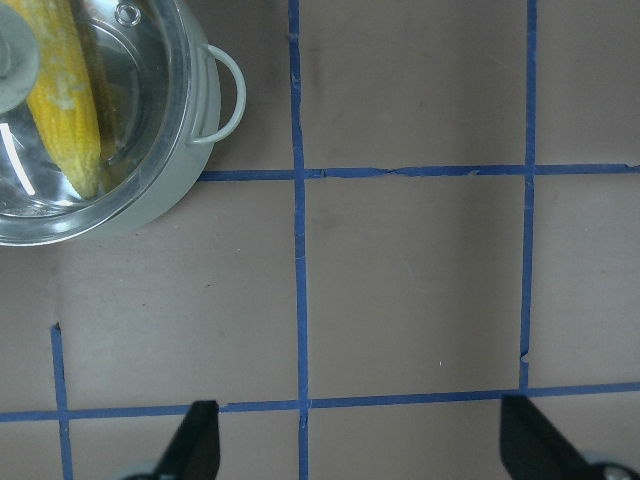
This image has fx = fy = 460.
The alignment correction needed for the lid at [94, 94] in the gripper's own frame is 20.1 cm left and 15.8 cm up.
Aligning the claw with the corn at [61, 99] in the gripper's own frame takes 21.2 cm left and 14.7 cm up.
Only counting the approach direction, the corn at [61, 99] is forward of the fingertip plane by 20.6 cm.
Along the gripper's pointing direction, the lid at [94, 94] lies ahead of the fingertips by 23.8 cm.
